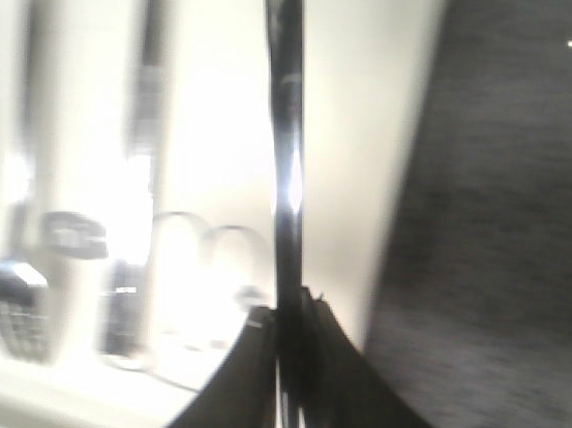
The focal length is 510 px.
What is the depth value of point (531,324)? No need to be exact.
19 cm.
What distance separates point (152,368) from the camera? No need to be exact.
21 cm.
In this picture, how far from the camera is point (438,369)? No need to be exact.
20 cm.
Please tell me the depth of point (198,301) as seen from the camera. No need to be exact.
20 cm.
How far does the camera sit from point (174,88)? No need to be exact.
19 cm.
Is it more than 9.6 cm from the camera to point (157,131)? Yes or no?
Yes.
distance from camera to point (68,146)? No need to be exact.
20 cm.
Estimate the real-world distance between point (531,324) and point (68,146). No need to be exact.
19 cm.
